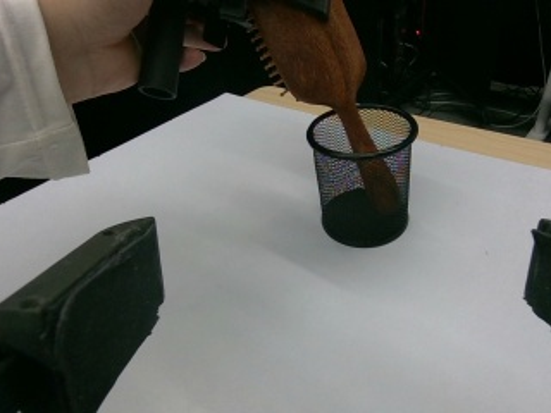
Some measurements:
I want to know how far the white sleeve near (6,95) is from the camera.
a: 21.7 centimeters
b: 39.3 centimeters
a

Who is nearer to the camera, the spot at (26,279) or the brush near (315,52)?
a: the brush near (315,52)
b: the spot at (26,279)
a

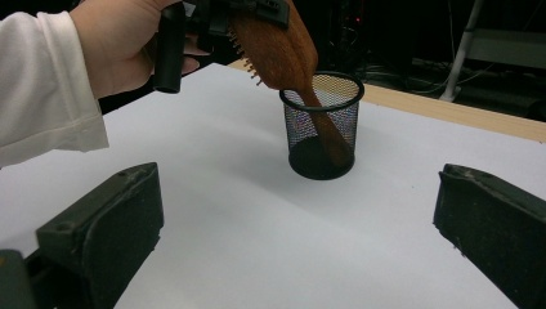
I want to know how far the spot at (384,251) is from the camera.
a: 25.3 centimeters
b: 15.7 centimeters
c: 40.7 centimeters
a

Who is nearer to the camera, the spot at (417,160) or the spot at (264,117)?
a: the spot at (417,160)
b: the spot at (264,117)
a

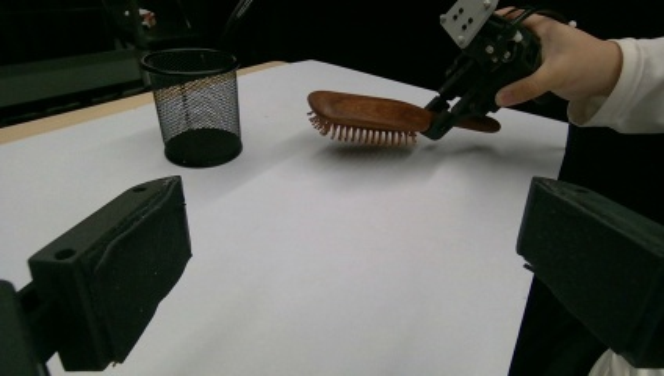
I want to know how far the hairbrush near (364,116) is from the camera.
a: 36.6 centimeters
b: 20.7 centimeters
a

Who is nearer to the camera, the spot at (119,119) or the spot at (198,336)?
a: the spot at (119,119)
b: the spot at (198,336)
b

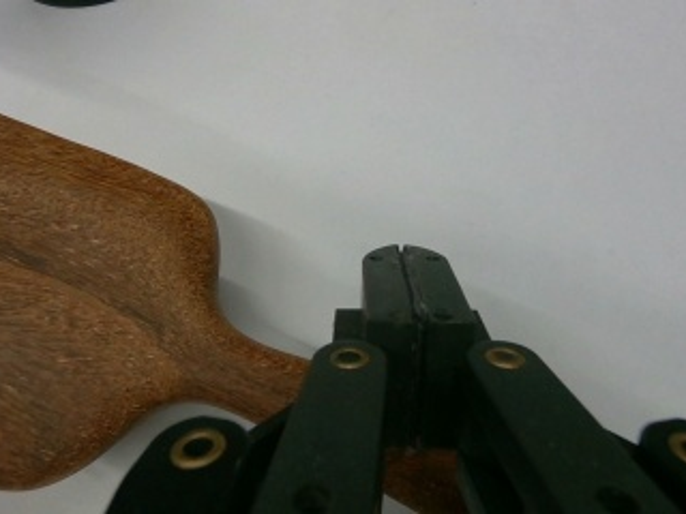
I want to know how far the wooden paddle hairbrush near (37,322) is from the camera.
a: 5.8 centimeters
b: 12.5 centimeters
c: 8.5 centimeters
c

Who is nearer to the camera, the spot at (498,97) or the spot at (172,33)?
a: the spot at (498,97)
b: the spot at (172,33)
a

